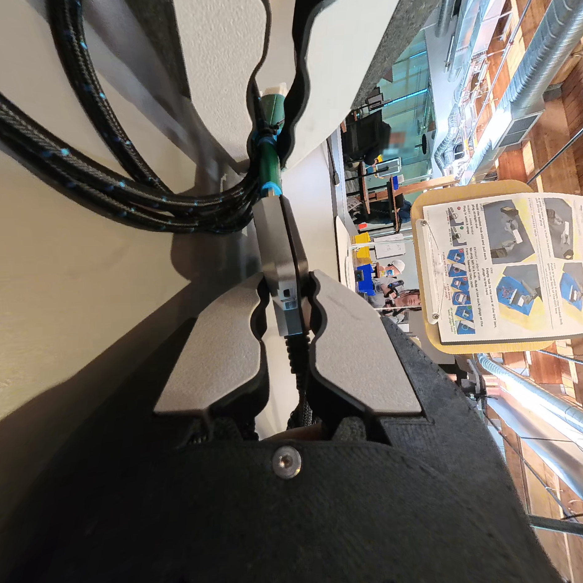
Quick one: the surface at (x=56, y=472) nearer the lens than the surface at (x=233, y=540)? (Y/N)

N.

Distance from camera: which is greater, the surface at (x=496, y=86) or the surface at (x=537, y=203)?

The surface at (x=496, y=86).

Is distance camera to the surface at (x=358, y=270) smaller than 1000 mm? (Y/N)

N.

nearer the camera? the surface at (x=102, y=119) or the surface at (x=445, y=233)

The surface at (x=102, y=119).

How far does the surface at (x=102, y=119) sit from the surface at (x=233, y=540)?

123 mm.

What is the true 3D distance from the surface at (x=56, y=472) to the surface at (x=496, y=86)?

6956 mm.

